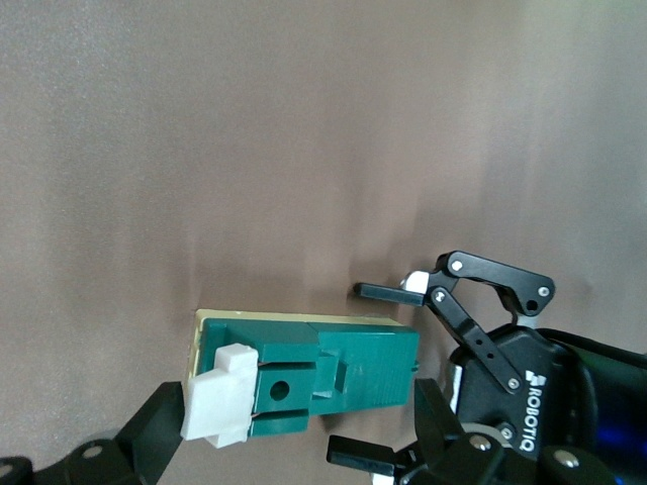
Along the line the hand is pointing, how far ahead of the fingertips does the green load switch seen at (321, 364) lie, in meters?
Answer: Roughly 0.028 m ahead of the tips.
